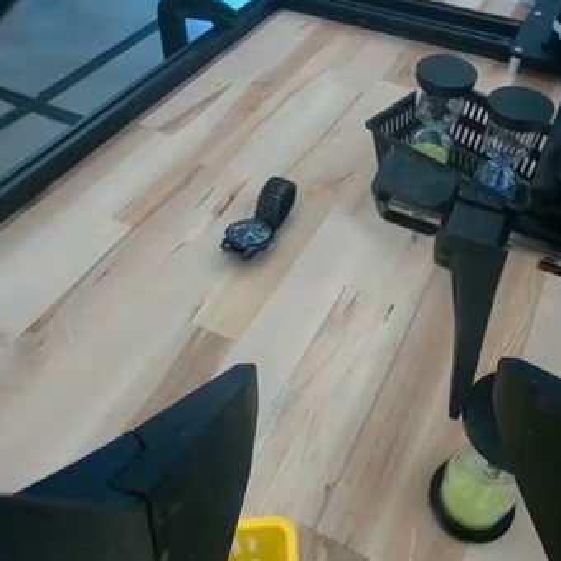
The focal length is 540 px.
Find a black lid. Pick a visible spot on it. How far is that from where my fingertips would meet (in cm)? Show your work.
Where the fingertips would meet: at (383, 382), depth ≈ 11.0 cm
Black lid: at (446, 75), depth ≈ 39.3 cm
Ahead = object depth - fingertip depth = 39.3 - 11.0 = 28.3 cm
Right of the fingertips ≈ 7.3 cm
Down from the fingertips ≈ -17.7 cm
Distance = √(ahead² + right² + down²) = √(28.3² + 7.3² + (-17.7)²) = 34.2 cm
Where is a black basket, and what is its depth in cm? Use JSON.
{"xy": [393, 124], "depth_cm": 44.8}
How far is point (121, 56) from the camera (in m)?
2.338
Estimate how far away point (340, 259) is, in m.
0.408
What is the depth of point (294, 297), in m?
0.382
